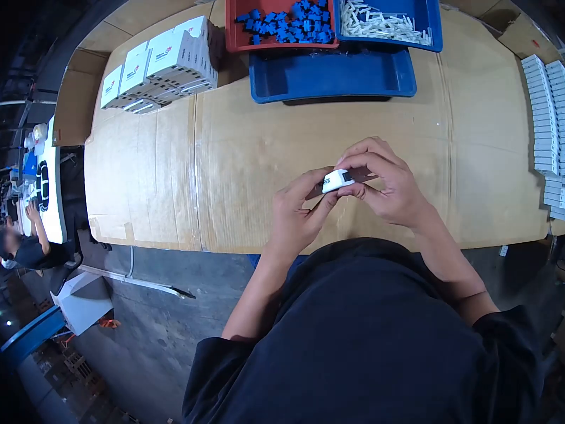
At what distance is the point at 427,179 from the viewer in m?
0.414

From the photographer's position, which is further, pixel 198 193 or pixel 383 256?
pixel 198 193

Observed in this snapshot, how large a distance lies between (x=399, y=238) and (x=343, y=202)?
0.154m

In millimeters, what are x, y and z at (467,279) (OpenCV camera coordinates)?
(326, 120, 268)

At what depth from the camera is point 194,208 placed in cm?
51.7

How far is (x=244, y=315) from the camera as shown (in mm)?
364

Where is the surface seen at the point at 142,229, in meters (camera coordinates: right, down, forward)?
(-0.426, 0.049, 0.559)

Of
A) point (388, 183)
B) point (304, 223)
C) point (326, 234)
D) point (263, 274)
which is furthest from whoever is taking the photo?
point (326, 234)

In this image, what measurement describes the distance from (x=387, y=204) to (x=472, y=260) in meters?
1.497

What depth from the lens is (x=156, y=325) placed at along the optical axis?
1.592m

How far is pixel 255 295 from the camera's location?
0.354 metres

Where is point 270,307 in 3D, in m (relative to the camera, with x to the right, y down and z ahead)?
(-0.024, 0.169, 0.360)

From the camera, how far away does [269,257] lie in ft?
1.119

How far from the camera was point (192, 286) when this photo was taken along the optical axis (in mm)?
1415

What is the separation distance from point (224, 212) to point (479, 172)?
0.657 meters

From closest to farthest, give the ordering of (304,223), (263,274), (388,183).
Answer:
(388,183) → (304,223) → (263,274)

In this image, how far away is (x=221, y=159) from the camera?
1.592ft

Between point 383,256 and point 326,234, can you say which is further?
point 326,234

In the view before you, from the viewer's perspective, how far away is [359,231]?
45.4 centimetres

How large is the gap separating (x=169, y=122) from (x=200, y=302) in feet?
4.371

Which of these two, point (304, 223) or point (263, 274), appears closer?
point (304, 223)

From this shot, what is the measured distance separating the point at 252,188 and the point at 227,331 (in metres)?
0.312

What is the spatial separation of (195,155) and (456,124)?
64.7cm
